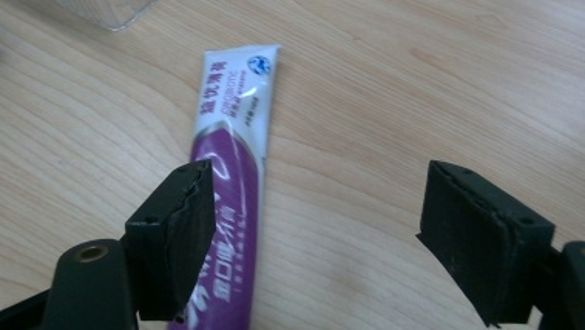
Which is nearer to the camera, would you say: the point at 551,148 or the tube at 233,122? Tell me briefly.
Going with the tube at 233,122.
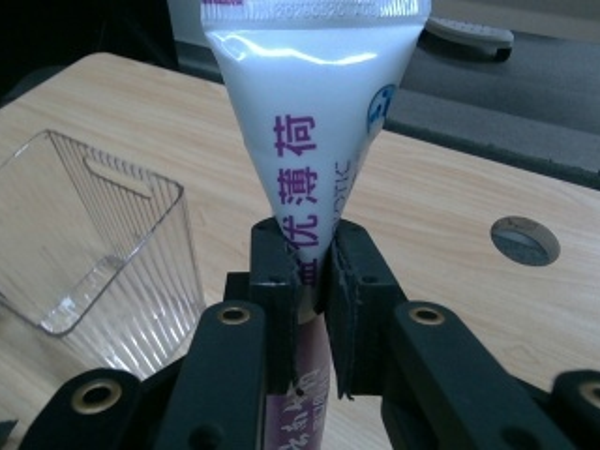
Which is nearer to the camera, would you say: the point at 593,89 or the white toothpaste tube at 314,113? Tell me briefly.
Going with the white toothpaste tube at 314,113.
